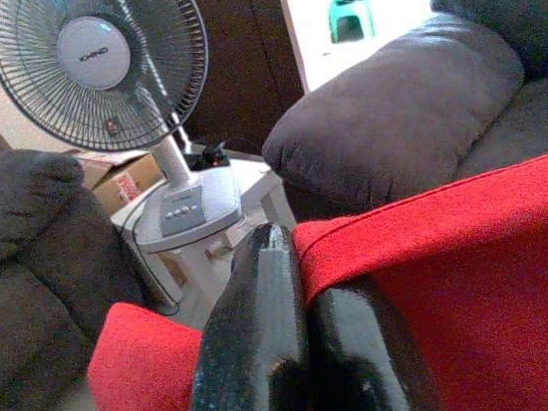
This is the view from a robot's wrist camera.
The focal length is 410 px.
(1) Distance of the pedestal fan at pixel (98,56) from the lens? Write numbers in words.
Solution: Five hundred ninety-seven millimetres.
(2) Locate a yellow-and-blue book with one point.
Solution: Not in the image.
